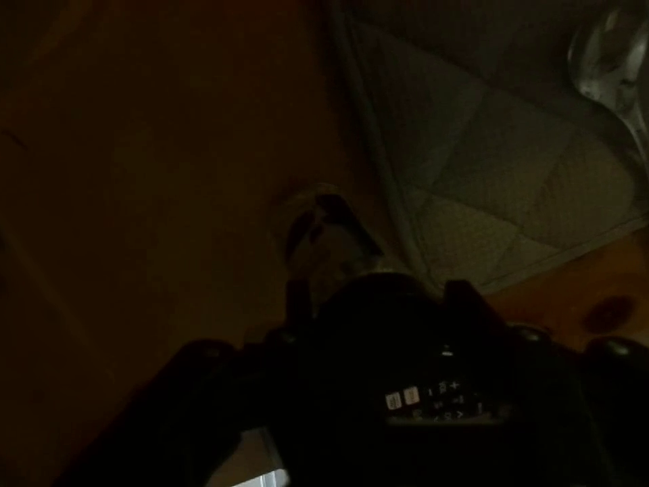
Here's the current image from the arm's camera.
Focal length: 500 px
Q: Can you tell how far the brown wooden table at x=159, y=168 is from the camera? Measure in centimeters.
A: Its depth is about 21.2 centimetres.
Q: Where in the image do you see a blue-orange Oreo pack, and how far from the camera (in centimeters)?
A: I'd need a view that shows the blue-orange Oreo pack, and this one doesn't.
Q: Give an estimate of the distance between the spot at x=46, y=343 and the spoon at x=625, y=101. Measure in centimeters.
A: Roughly 29.3 centimetres.
